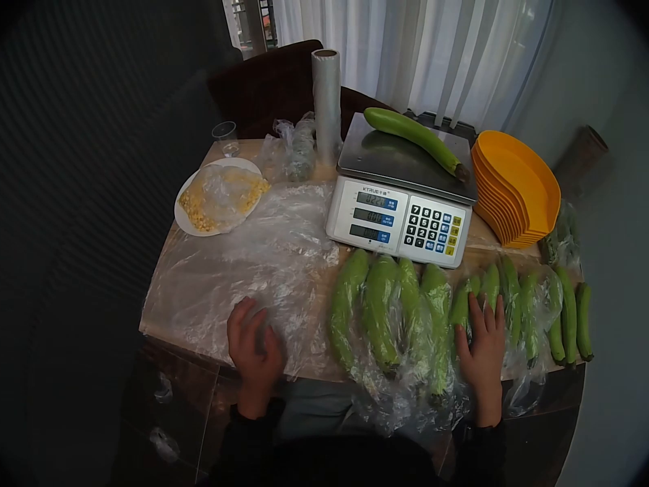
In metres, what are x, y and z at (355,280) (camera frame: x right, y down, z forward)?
(0.055, 0.065, 0.434)

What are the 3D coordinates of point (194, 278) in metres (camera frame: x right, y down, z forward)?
(-0.283, 0.074, 0.486)

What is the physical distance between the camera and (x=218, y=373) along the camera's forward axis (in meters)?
1.047

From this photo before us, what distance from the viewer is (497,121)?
1.509 m

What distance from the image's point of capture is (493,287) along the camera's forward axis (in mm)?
408

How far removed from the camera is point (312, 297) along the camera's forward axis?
464 millimetres

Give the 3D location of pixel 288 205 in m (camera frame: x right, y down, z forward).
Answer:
(-0.080, -0.083, 0.542)

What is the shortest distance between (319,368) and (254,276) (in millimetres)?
218

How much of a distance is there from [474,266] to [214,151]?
0.731 metres

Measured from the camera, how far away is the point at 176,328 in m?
0.435

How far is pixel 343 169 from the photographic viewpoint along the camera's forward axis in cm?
46.9

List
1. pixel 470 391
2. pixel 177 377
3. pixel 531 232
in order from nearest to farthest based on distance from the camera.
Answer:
pixel 470 391
pixel 531 232
pixel 177 377

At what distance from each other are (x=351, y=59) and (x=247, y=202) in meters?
1.634

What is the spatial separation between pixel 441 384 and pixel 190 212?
62.4 cm

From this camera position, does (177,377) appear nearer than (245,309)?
No

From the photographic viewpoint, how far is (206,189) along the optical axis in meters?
0.432

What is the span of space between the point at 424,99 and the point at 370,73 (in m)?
0.484

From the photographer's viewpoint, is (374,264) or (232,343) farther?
(374,264)

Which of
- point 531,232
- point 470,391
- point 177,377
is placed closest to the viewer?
point 470,391

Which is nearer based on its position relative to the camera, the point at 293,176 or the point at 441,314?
the point at 441,314

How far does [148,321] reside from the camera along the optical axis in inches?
17.34

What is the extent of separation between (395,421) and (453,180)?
46.0cm

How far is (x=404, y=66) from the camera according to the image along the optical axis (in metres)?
1.435
